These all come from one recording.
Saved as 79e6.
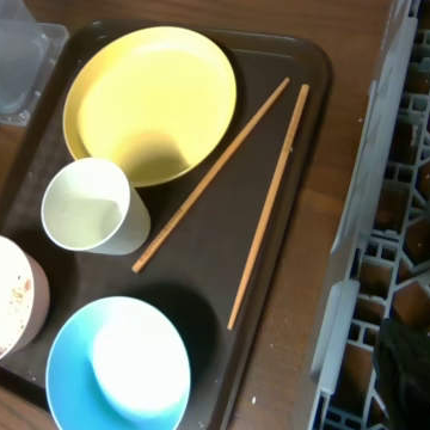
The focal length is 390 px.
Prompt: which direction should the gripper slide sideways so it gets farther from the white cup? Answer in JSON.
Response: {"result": "right"}

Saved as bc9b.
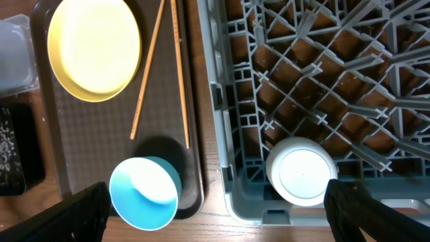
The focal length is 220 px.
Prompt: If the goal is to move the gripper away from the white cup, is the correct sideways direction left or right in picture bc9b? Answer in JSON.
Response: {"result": "left"}

